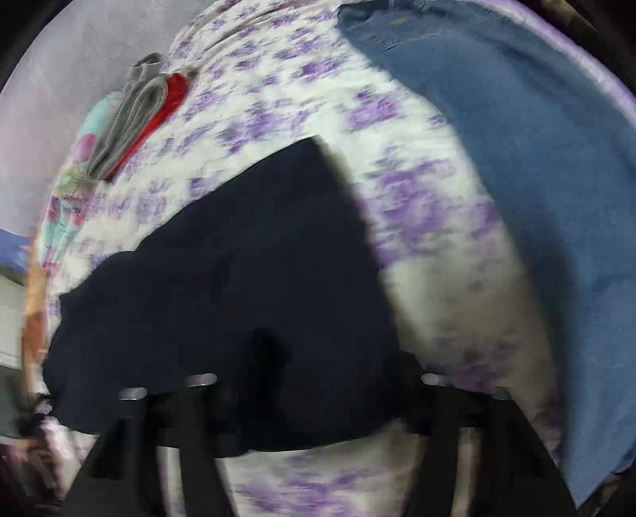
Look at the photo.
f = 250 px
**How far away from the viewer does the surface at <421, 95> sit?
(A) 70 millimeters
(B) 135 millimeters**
B

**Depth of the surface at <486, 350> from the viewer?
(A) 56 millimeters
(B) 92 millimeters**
B

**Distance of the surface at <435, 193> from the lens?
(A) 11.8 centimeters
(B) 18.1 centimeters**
A

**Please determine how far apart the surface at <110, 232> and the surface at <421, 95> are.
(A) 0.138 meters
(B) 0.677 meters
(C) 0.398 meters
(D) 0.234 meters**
C

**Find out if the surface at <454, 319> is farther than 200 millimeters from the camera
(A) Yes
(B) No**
B

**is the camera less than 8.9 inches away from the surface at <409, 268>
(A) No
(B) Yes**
B

